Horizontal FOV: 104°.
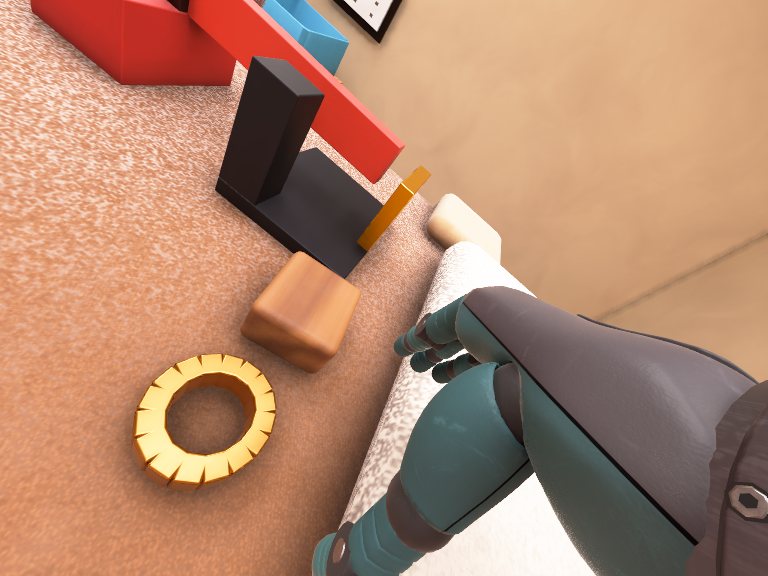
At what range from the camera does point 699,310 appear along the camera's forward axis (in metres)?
1.749

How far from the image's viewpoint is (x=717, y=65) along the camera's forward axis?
1.458m

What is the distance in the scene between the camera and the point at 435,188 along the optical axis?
2.198 meters

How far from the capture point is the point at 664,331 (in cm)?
183.5

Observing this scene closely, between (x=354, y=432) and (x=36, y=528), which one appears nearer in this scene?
(x=36, y=528)

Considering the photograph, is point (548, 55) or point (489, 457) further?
point (548, 55)

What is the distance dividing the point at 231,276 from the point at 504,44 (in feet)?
6.847

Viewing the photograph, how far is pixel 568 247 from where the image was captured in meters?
2.117

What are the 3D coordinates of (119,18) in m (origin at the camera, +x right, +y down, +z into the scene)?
(-0.278, -0.283, 0.314)

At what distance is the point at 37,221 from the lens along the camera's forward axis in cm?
22.5

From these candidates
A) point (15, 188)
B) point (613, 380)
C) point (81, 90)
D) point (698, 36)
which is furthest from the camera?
point (698, 36)

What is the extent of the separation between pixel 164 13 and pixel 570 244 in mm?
2352

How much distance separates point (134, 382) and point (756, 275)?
261.8 cm

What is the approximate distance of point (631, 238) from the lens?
1.963 meters

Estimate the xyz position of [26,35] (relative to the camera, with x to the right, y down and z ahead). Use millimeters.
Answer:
(-382, -270, 320)

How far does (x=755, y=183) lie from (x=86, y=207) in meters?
2.712

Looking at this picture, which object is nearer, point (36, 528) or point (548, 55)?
point (36, 528)

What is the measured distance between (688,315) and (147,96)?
256.4cm

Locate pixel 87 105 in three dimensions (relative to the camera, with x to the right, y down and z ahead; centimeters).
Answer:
(-30.9, -19.1, 31.3)

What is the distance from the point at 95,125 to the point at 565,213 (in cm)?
230.3

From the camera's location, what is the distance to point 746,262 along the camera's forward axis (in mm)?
1715

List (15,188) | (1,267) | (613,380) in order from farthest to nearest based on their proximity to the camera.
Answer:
(15,188)
(1,267)
(613,380)

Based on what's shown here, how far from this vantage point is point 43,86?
0.971ft
